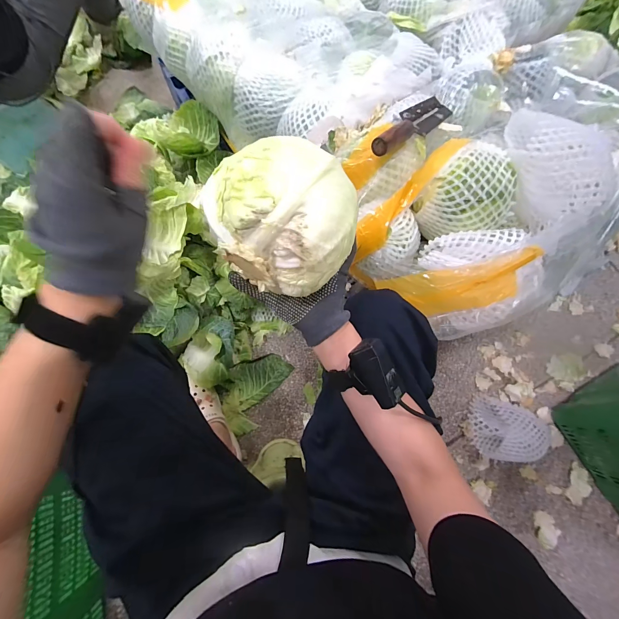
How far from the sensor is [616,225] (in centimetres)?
51.8

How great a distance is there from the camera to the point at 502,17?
2.150 feet

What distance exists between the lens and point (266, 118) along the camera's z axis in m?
0.611

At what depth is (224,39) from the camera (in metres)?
0.617

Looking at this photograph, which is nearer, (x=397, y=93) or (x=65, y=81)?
(x=397, y=93)

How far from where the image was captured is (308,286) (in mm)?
291

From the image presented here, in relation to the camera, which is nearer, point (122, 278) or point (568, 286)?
point (122, 278)

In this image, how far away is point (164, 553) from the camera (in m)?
0.327

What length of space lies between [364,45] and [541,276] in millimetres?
590

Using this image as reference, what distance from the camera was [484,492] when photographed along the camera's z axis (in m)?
0.703

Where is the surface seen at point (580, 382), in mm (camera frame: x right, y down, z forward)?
(747, 203, 807)

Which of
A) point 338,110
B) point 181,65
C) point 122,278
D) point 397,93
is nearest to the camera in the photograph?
point 122,278

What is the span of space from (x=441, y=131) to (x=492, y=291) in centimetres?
31.4

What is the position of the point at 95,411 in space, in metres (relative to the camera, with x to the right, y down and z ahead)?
(-0.227, 0.108, 0.310)

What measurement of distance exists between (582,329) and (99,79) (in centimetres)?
188.1

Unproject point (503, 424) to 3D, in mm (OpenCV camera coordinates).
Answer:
(471, 278, 708)

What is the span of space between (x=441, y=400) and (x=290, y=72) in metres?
0.837

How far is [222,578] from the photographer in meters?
0.322

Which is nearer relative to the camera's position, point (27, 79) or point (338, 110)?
point (338, 110)

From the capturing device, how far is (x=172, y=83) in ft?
3.058

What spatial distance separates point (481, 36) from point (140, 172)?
31.89 inches

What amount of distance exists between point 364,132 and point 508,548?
593mm

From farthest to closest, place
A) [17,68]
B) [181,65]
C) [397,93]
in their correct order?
[17,68]
[181,65]
[397,93]
